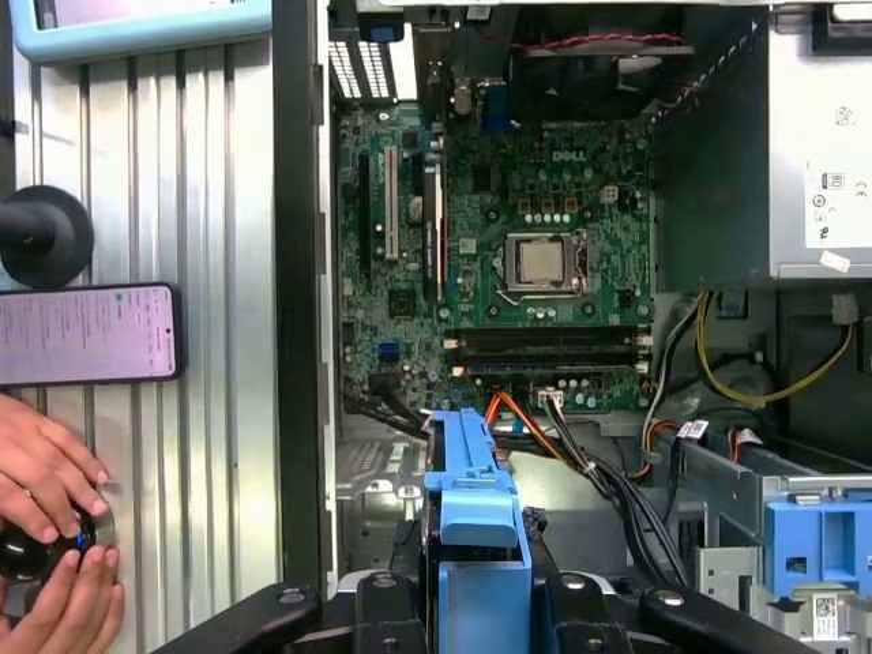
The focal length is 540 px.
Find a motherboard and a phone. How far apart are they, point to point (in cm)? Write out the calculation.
Motherboard: pixel (495, 248), depth ≈ 42.4 cm
Phone: pixel (96, 334), depth ≈ 42.9 cm
Difference across the image ≈ 32.7 cm
Depth difference = 42.9 - 42.4 = 0.5 cm
Straight-line distance = √(difference across the image² + depth difference²) = √(32.7² + 0.5²) = 32.7 cm
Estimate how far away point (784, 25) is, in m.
0.28
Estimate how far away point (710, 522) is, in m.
0.34
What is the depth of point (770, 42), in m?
0.28
